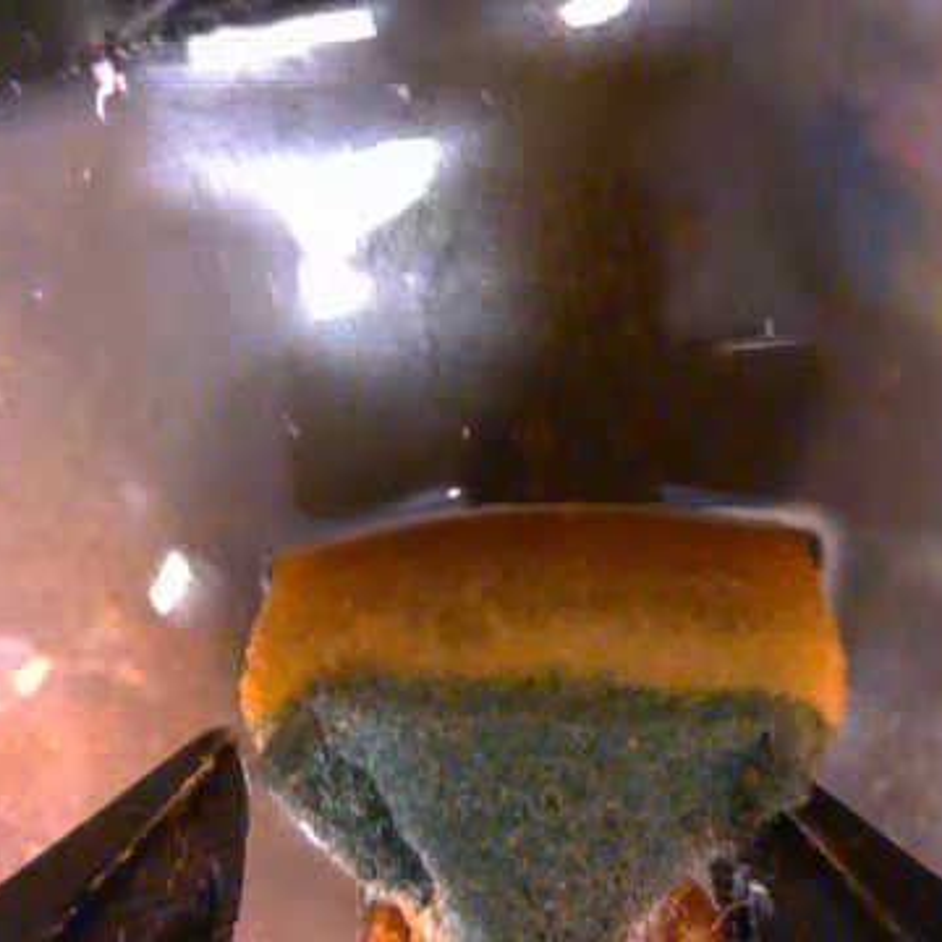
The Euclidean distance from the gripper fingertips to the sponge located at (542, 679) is 0.032 meters.
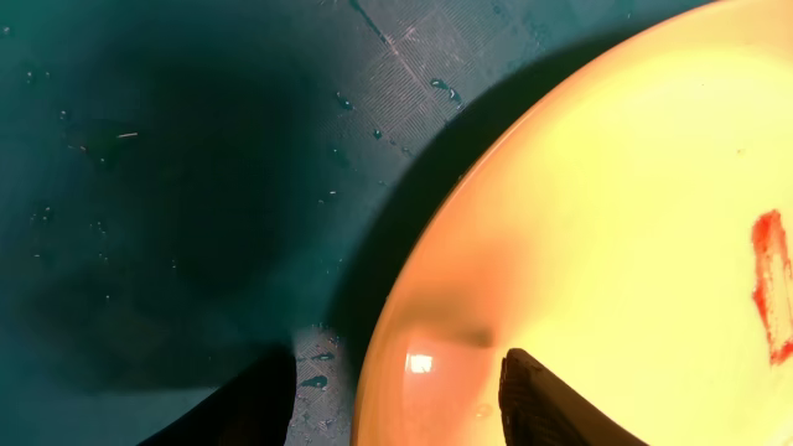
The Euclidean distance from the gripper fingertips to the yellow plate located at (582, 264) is 0.055 meters.
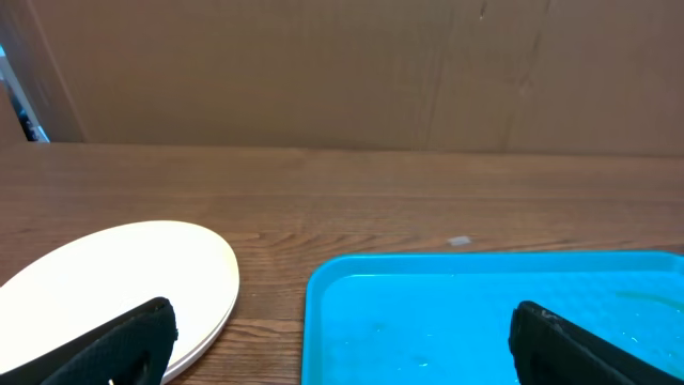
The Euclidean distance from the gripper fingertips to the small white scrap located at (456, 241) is 0.332 meters.
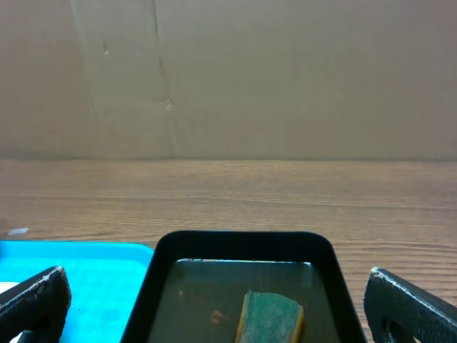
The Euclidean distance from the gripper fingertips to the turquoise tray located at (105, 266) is 0.312 meters.
